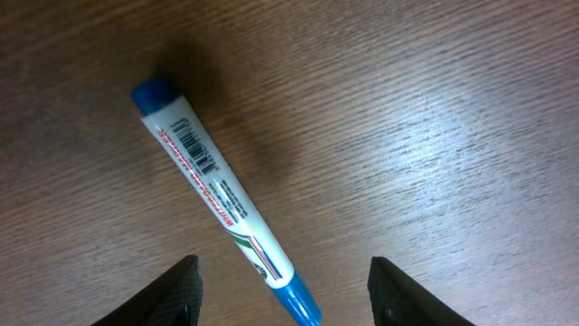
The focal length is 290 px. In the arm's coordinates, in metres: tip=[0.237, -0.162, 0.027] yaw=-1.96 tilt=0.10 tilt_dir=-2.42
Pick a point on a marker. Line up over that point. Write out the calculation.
Marker: pixel (169, 119)
Spot straight below the gripper: (279, 202)
Gap right in the image ≈ -0.036 m
Gap up in the image ≈ 0.044 m
Image right, in the arm's axes = (cos(yaw), sin(yaw)) = (cos(-1.96), sin(-1.96)) = (-0.379, -0.925)
Image up, in the arm's axes = (-sin(yaw), cos(yaw)) = (0.925, -0.379)
Move = gap right × image right + gap up × image up = -0.036 × (-0.379, -0.925) + 0.044 × (0.925, -0.379) = (0.054, 0.017) m
New position = tip + move = (0.237, -0.162) + (0.054, 0.017) = (0.291, -0.145) m
Distance to move = √(0.054² + 0.017²) = 0.057 m
Lined up before the move (within 0.02 m)? 0.057 ≥ 0.02, so no
